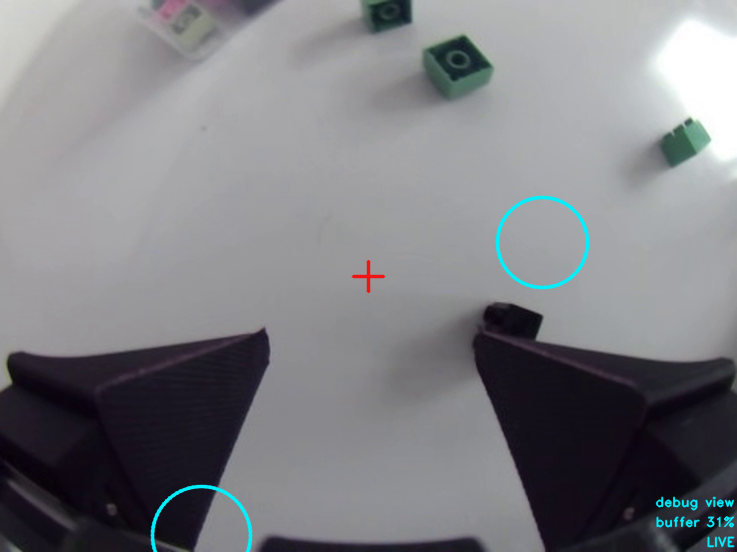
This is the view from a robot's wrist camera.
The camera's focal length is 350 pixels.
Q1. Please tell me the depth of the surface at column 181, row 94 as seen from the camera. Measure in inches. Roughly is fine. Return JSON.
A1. {"answer_in": 9}

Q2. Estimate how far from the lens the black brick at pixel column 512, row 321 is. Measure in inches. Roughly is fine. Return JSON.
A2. {"answer_in": 6}

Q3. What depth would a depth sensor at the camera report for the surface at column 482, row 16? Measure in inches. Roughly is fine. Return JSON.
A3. {"answer_in": 8}

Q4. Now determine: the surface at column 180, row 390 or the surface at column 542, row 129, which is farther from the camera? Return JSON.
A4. {"answer": "surface at column 542, row 129"}

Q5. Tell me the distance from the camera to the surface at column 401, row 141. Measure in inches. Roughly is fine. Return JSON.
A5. {"answer_in": 8}

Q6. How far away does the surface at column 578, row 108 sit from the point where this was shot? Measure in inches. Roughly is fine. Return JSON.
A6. {"answer_in": 7}

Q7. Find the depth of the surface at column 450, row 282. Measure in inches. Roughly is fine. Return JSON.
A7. {"answer_in": 7}

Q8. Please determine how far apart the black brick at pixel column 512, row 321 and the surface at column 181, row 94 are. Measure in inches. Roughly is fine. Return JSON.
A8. {"answer_in": 11}

